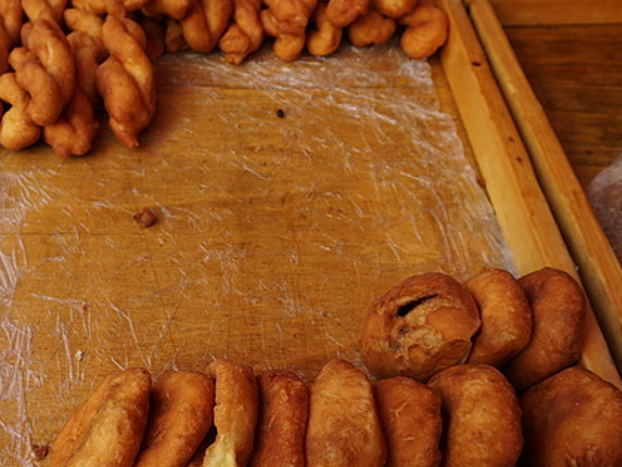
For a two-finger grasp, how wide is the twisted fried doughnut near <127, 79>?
About 5.0 cm

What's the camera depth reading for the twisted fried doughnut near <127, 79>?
About 72.5 cm

